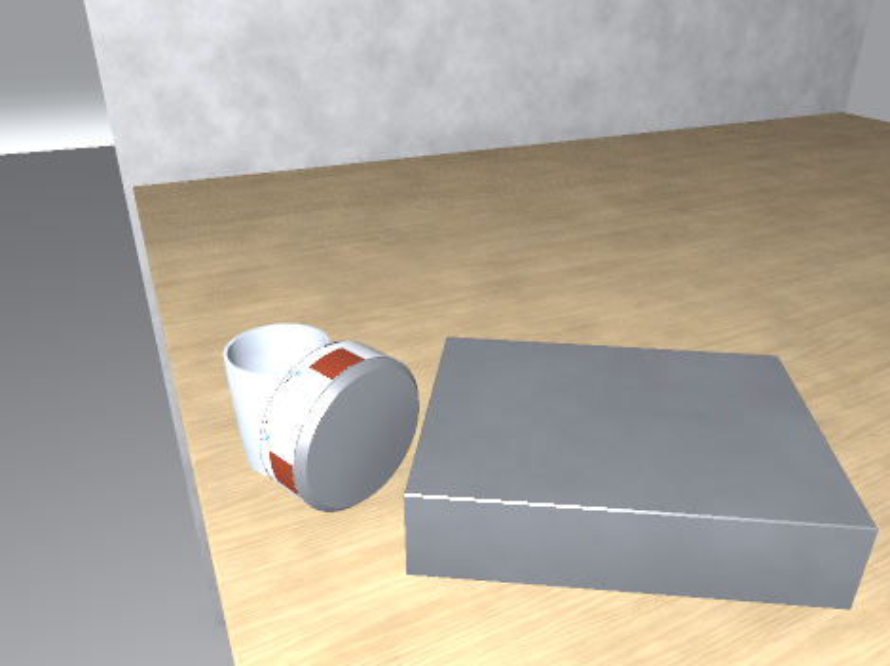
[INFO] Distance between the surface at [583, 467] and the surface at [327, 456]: 123 mm
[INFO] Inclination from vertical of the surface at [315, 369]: 72 degrees
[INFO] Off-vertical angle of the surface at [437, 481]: 90 degrees
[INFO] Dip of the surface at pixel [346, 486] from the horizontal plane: 90 degrees
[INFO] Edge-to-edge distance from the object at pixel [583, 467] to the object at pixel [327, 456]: 6 mm
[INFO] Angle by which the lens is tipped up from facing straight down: 61 degrees
